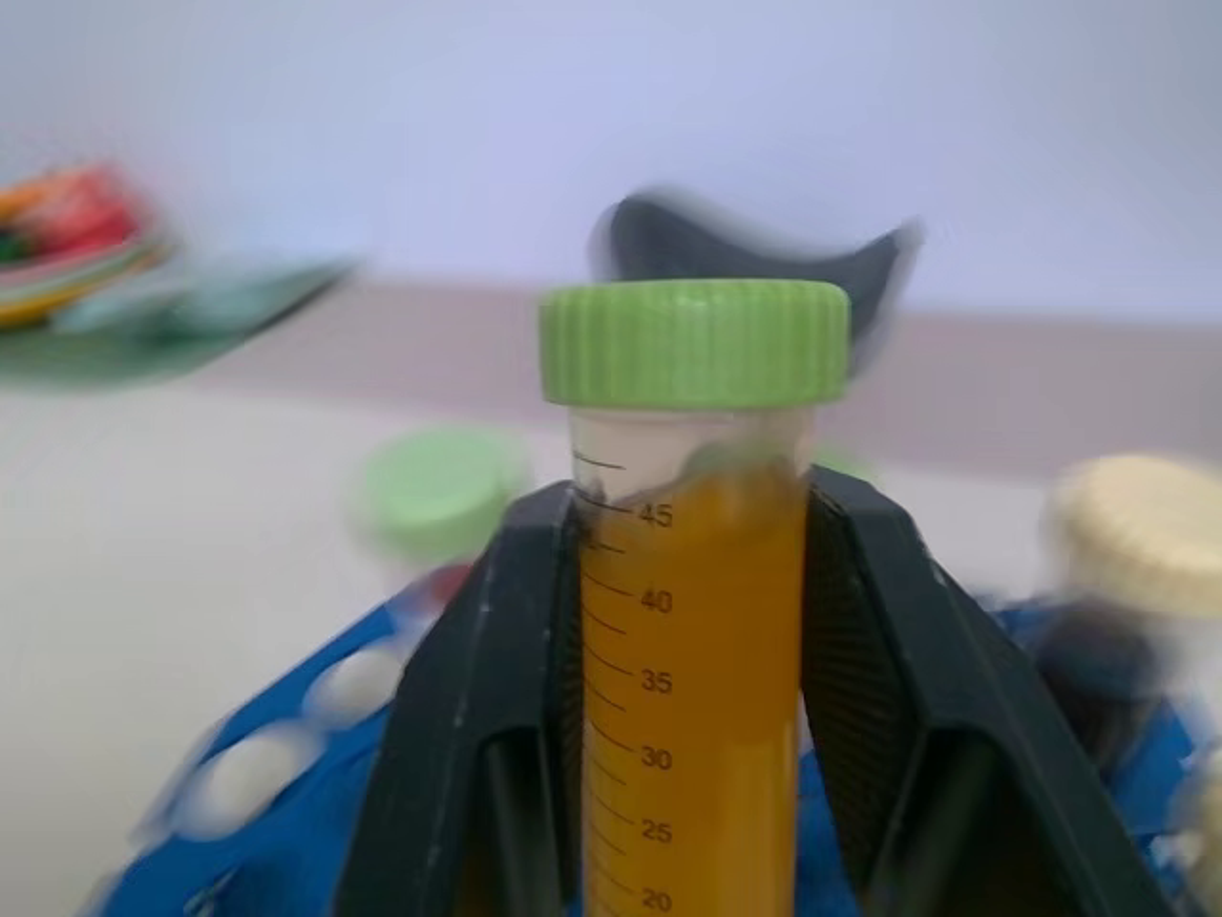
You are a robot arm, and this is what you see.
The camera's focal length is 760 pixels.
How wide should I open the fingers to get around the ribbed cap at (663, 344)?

~0.012 m

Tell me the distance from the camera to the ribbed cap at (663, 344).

~0.071 m

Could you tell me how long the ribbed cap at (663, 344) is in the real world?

~0.032 m

